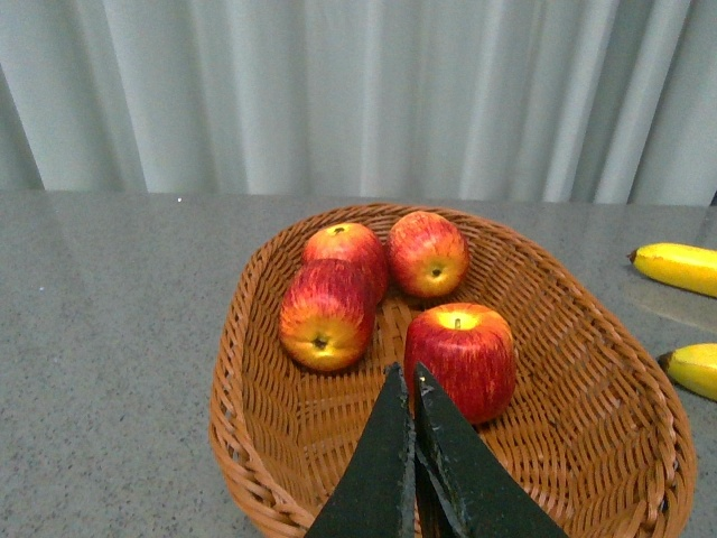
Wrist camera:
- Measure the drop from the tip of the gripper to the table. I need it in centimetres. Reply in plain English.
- The drop is 16.0 cm.
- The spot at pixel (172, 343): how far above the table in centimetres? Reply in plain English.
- Its height is 0.0 cm.
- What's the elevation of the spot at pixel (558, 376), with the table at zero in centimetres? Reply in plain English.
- It's 2.8 cm up.
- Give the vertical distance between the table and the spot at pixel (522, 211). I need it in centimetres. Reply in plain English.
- Its height is 0.0 cm.
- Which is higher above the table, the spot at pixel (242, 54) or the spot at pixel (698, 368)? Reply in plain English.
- It's the spot at pixel (242, 54).
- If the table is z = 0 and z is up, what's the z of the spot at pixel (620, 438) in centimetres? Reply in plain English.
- It's 4.4 cm up.
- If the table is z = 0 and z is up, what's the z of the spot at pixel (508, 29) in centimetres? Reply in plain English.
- It's 21.4 cm up.
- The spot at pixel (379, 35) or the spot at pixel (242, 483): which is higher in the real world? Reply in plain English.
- It's the spot at pixel (379, 35).
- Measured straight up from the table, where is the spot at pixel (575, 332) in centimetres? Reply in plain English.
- Its height is 5.1 cm.
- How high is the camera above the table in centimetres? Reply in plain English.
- The camera is at 23.0 cm.
